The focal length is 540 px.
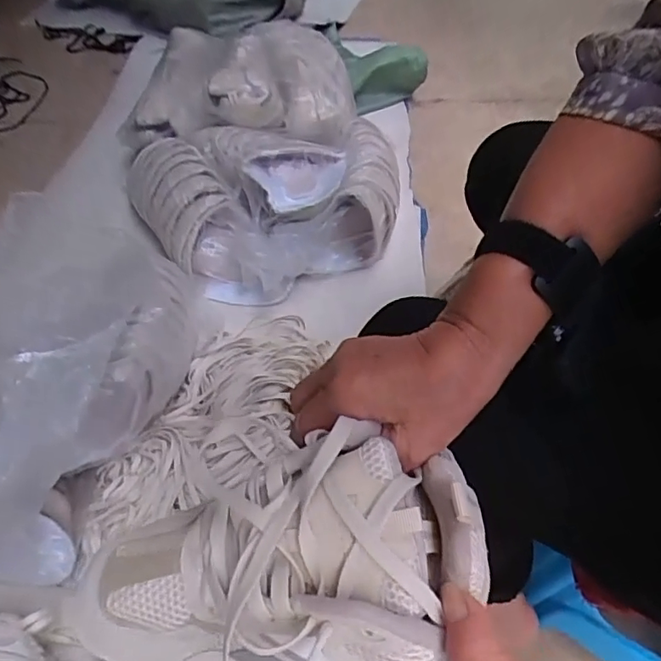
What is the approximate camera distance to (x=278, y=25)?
1.356 m

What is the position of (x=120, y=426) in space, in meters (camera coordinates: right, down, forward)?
(-0.253, 0.115, 0.653)

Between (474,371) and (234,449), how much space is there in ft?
1.583

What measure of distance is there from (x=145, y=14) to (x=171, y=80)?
3.010ft

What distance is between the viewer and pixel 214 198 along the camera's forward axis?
966mm

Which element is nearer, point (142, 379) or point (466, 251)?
point (142, 379)

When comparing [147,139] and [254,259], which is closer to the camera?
[254,259]

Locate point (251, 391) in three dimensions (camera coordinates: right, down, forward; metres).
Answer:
(-0.105, 0.081, 0.725)

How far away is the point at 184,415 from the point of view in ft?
2.520

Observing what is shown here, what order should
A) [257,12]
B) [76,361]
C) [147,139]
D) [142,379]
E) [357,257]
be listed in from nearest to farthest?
1. [76,361]
2. [142,379]
3. [357,257]
4. [147,139]
5. [257,12]

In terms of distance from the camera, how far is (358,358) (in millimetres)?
284

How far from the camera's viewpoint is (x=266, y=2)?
6.295 feet

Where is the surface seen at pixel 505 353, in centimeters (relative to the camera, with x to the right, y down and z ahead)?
(8.9, 1.2, 27.4)

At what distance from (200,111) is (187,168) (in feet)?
0.754

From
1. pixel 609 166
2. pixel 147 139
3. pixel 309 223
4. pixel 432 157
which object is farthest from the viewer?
pixel 432 157

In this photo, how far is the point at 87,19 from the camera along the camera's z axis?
6.590ft

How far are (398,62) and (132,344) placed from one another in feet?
3.896

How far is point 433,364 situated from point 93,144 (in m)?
1.154

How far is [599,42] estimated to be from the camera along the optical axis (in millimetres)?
279

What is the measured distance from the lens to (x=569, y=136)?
287mm

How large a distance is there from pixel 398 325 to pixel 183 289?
550 mm

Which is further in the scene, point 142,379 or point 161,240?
point 161,240

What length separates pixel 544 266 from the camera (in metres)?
0.275
